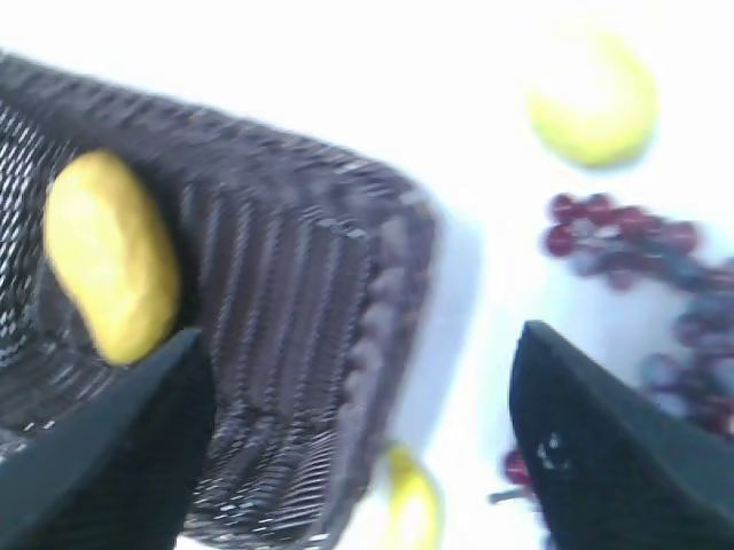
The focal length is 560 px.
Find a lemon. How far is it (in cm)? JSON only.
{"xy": [593, 94], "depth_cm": 28.3}
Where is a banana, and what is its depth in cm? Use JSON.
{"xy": [413, 499], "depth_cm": 34.0}
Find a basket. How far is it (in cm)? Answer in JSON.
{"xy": [311, 311], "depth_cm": 34.3}
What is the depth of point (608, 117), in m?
0.281
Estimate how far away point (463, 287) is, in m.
0.329
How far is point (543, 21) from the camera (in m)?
0.306
